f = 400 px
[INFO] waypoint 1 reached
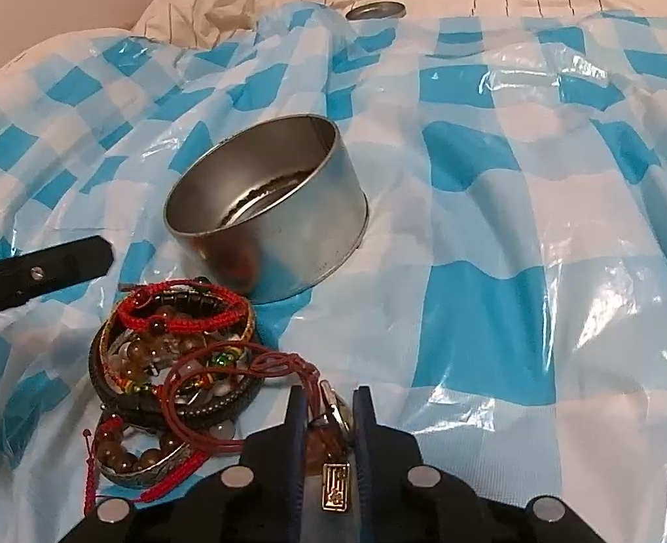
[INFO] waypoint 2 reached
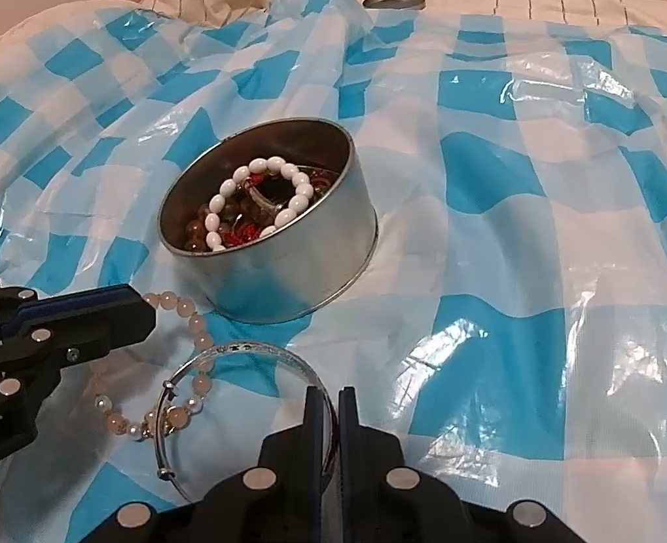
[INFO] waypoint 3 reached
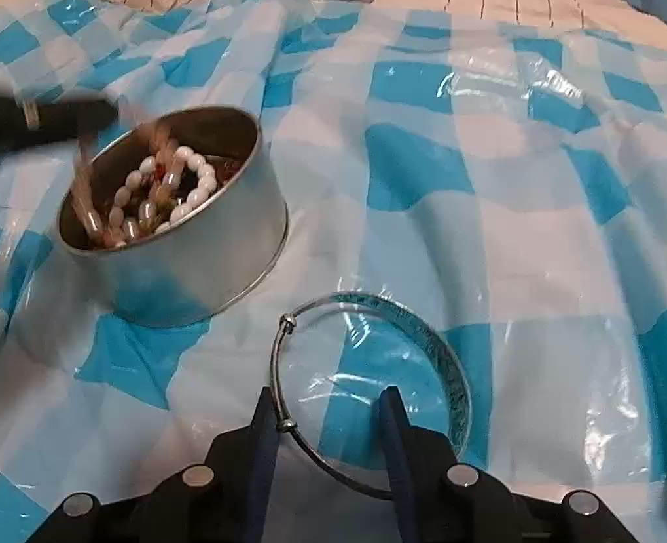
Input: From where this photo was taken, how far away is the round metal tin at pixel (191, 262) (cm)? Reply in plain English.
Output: Measured from the camera, the round metal tin at pixel (191, 262) is 13.6 centimetres away.
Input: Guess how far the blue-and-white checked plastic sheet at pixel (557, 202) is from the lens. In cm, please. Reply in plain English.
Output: The camera's distance to the blue-and-white checked plastic sheet at pixel (557, 202) comes out to 15.1 centimetres.
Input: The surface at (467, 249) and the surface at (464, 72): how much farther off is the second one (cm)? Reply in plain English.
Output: Depth-wise, the surface at (464, 72) exceeds the surface at (467, 249) by 11.5 centimetres.
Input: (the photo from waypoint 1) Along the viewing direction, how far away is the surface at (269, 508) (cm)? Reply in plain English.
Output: The camera depth at the surface at (269, 508) is 6.9 centimetres.
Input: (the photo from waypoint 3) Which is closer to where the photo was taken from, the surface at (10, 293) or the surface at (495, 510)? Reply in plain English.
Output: Of the surface at (10, 293) and the surface at (495, 510), the one in front from the camera's view is the surface at (495, 510).
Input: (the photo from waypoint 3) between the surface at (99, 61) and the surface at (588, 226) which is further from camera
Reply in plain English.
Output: Comparing the surface at (99, 61) with the surface at (588, 226), the object at greater depth is the surface at (99, 61).
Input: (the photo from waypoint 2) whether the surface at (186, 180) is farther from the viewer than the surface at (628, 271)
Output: Yes
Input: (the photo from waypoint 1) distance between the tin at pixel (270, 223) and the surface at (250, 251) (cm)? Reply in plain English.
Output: The estimated distance from the surface at (250, 251) to the tin at pixel (270, 223) is 1.5 centimetres.
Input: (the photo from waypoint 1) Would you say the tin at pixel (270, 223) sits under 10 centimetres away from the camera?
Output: No
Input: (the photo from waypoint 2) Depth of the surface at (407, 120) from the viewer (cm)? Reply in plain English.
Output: The camera depth at the surface at (407, 120) is 24.0 centimetres.
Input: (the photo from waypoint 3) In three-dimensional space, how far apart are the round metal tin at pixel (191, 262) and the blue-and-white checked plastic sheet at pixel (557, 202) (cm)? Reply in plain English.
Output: The actual distance between the round metal tin at pixel (191, 262) and the blue-and-white checked plastic sheet at pixel (557, 202) is close to 14.8 centimetres.
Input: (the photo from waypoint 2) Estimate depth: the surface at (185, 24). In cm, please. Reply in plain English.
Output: The distance from the camera to the surface at (185, 24) is 46.8 centimetres.
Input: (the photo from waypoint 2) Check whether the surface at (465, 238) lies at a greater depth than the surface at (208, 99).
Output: No
